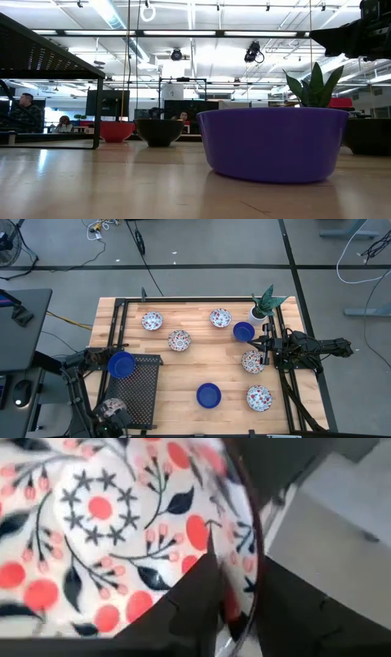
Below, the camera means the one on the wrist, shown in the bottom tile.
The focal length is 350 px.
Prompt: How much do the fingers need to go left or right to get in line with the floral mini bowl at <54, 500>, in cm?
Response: Left by 6.9 centimetres

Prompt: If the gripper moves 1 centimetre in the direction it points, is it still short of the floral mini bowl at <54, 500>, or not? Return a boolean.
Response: True

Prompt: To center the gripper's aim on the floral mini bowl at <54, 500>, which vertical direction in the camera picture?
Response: Up

